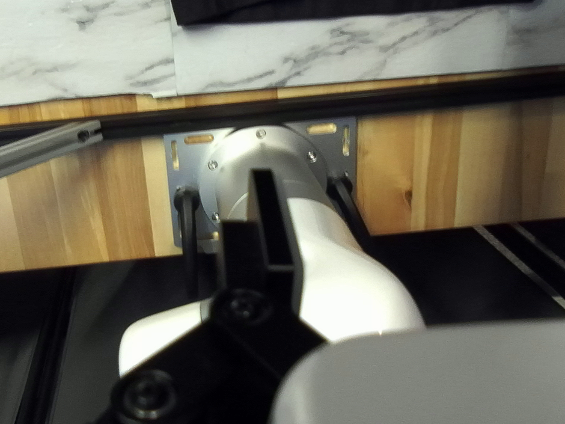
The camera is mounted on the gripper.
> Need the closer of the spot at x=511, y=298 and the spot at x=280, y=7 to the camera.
Should be the spot at x=280, y=7.
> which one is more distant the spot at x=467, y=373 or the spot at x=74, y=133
That would be the spot at x=74, y=133.
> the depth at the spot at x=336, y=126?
Somewhere near 623 millimeters.
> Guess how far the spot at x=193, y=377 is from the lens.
The camera is 100 millimeters from the spot at x=193, y=377.
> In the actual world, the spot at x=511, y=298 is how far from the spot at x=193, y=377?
966 millimeters or so.
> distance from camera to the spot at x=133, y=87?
About 569 millimeters from the camera.
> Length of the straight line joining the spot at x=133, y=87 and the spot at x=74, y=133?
70 millimeters
